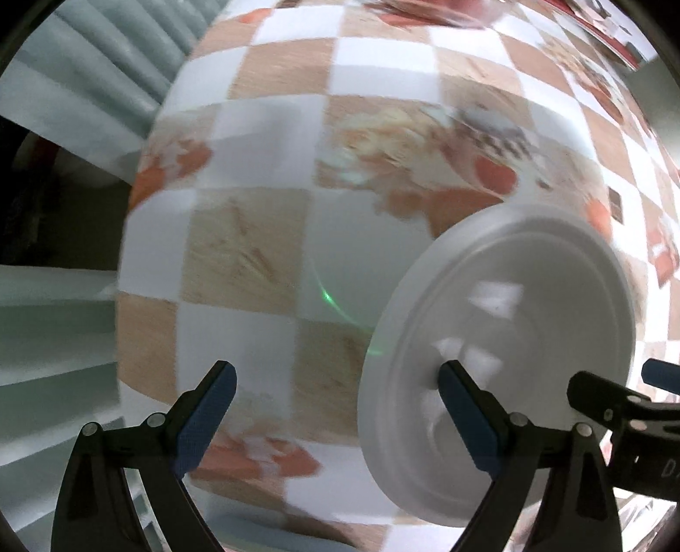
**Question:** How far is it from the round white ceramic plate at column 508, row 342 over to point column 338, row 232?
A: 0.228 m B: 0.103 m C: 0.153 m D: 0.069 m
**Answer:** B: 0.103 m

**Question:** If I'm looking through this camera, how far away is the round white ceramic plate at column 508, row 342?
A: 0.114 m B: 0.064 m
**Answer:** A: 0.114 m

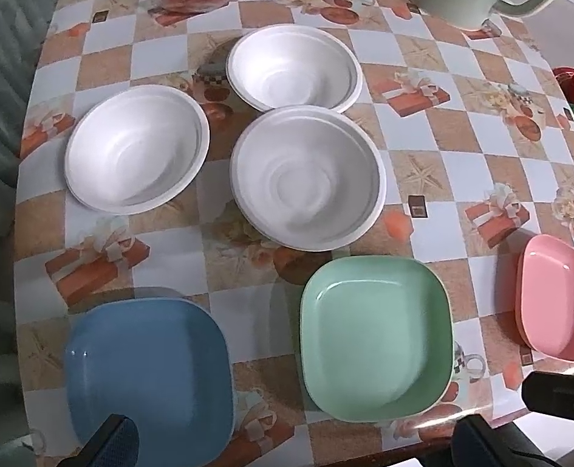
**Question:** How far is it from the green plate at column 377, row 337 over to point column 209, row 155?
A: 0.447 m B: 0.126 m C: 0.237 m
**Answer:** C: 0.237 m

**Question:** If I'm looking through this camera, how far away is the blue plate at column 148, row 383?
A: 0.284 m B: 0.156 m C: 0.518 m
**Answer:** A: 0.284 m

